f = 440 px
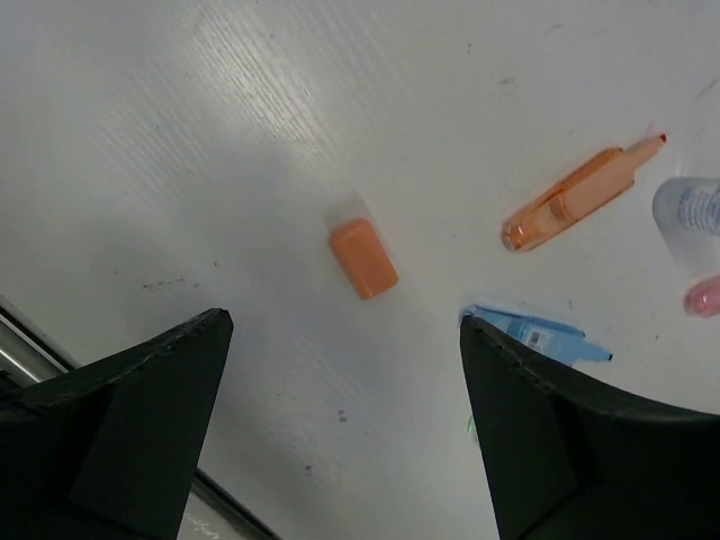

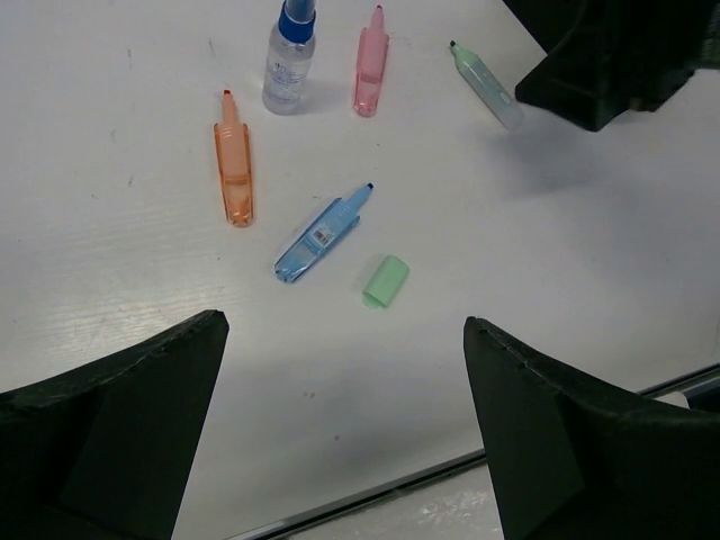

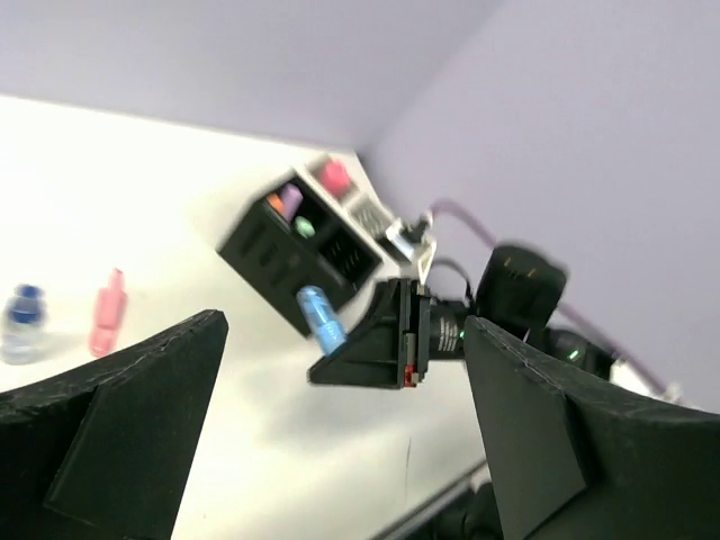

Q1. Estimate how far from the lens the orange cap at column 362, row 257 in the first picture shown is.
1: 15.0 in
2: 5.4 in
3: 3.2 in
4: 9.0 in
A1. 4

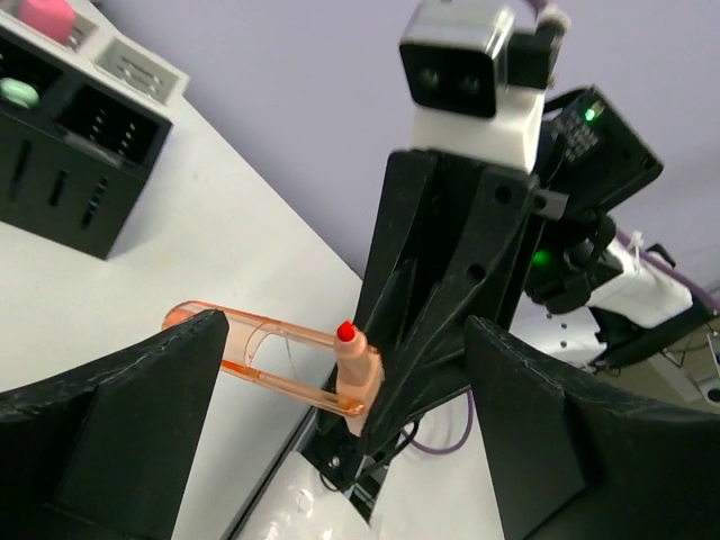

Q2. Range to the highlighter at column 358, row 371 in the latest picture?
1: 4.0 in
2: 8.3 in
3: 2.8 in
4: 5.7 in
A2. 4

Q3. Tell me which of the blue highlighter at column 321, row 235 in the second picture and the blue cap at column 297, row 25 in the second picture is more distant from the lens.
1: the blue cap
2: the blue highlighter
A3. 2

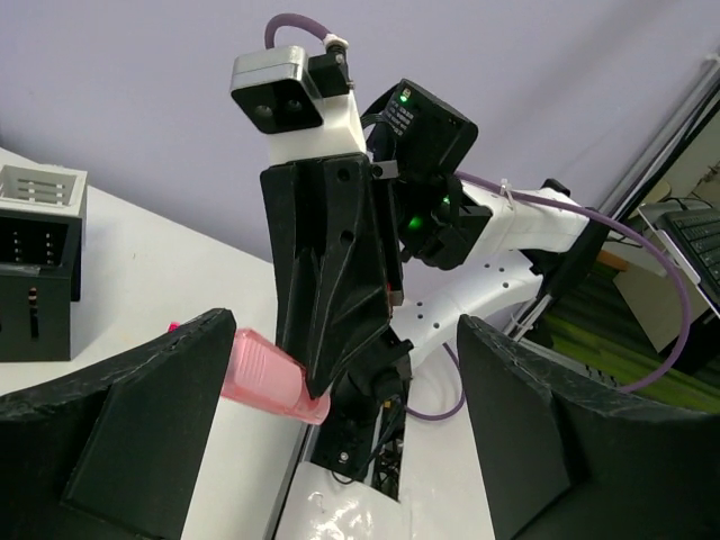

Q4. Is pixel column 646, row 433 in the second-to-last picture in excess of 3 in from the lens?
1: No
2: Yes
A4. 1

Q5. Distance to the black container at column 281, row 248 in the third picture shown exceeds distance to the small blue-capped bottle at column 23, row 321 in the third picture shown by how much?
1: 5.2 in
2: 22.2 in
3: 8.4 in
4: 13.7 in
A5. 3

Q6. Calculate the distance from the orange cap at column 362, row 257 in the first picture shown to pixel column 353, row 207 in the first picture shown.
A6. 1.1 in

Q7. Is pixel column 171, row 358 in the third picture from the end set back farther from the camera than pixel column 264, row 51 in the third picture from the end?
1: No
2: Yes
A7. 1

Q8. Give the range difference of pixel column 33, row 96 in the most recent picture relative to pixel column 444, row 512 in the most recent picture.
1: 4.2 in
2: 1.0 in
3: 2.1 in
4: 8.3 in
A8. 4

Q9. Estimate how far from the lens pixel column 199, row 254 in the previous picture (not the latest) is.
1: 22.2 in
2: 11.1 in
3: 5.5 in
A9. 1

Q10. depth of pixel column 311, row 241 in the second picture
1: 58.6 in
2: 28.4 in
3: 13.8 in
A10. 3

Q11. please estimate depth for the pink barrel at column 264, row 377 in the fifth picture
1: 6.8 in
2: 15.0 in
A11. 1

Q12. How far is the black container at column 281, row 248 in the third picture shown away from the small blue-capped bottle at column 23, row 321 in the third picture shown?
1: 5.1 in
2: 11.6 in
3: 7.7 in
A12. 2

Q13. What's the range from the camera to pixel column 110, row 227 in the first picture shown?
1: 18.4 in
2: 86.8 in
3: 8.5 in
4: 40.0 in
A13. 3

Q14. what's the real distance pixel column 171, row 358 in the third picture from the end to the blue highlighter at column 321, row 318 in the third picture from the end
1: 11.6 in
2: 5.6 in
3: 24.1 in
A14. 1

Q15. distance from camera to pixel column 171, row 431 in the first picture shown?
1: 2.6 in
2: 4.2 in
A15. 2

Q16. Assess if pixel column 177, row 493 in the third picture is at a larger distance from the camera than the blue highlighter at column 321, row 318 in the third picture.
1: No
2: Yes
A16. 1

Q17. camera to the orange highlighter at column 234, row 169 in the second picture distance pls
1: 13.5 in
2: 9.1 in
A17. 1

